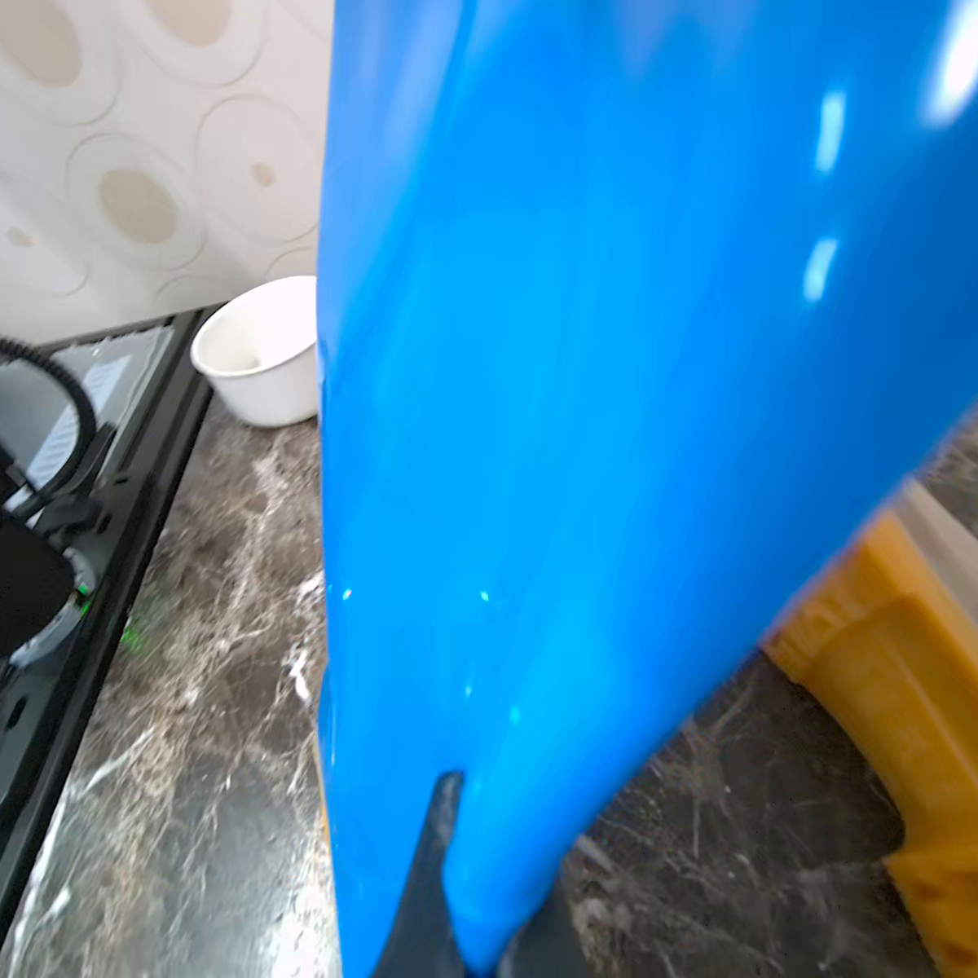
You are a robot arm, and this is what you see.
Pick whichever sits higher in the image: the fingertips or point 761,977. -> The fingertips.
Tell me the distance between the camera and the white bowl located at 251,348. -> 0.415 m.
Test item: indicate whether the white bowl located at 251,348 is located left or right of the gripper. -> Left.
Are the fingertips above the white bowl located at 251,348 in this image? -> No.
